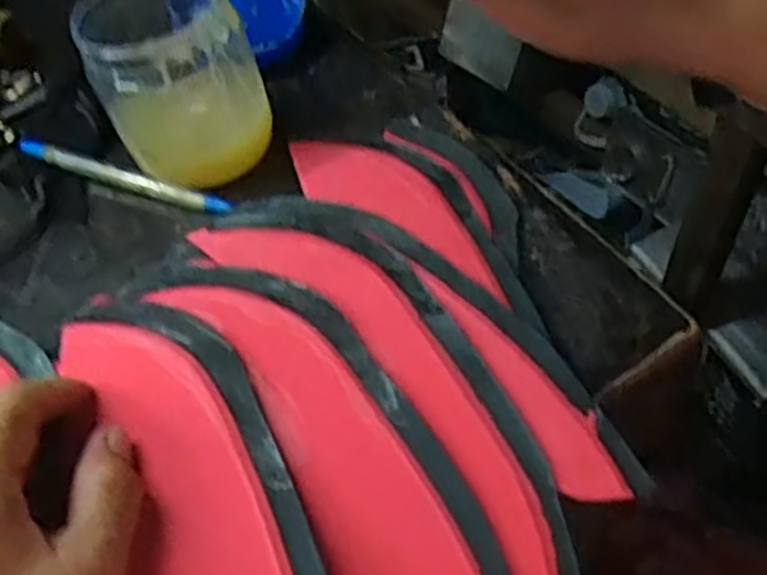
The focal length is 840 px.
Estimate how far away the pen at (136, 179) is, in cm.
42.9
